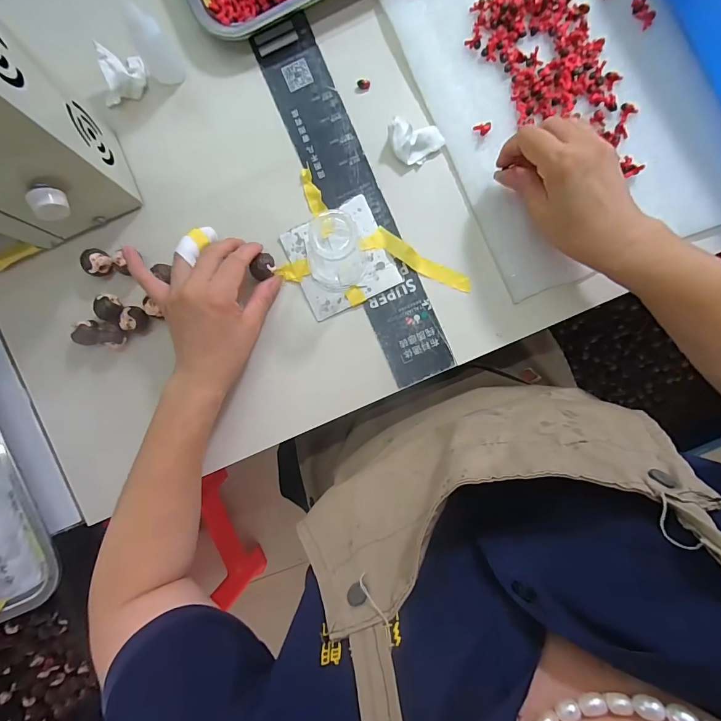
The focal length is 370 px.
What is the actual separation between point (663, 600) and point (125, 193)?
46.8 cm

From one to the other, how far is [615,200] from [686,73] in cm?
19.7

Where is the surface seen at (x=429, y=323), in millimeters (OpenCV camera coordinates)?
(65, -34, 360)

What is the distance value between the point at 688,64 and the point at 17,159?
22.18 inches

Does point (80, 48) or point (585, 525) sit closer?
point (585, 525)

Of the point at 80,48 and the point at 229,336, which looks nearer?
the point at 229,336

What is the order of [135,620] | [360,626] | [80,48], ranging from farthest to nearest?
[80,48]
[135,620]
[360,626]

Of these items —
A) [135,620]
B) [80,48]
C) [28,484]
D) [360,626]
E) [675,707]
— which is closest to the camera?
[675,707]

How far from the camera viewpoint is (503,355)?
18.86 inches

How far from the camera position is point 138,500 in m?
0.292

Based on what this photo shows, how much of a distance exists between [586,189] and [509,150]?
0.074 metres

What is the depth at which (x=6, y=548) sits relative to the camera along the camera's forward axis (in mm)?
354

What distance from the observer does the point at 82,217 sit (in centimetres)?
34.2

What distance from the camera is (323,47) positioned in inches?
14.45

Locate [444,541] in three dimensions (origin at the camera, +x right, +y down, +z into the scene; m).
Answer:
(0.051, 0.111, 0.225)

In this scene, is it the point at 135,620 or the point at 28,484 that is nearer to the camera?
the point at 135,620

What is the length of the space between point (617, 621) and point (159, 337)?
39.3 centimetres

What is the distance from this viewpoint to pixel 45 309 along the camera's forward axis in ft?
1.214

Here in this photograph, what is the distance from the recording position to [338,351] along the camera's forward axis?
0.365 meters

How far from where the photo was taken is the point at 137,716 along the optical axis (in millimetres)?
204

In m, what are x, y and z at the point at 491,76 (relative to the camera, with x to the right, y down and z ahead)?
(0.120, -0.263, 0.359)

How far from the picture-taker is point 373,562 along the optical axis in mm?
229

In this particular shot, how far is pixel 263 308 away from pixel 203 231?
0.290 ft
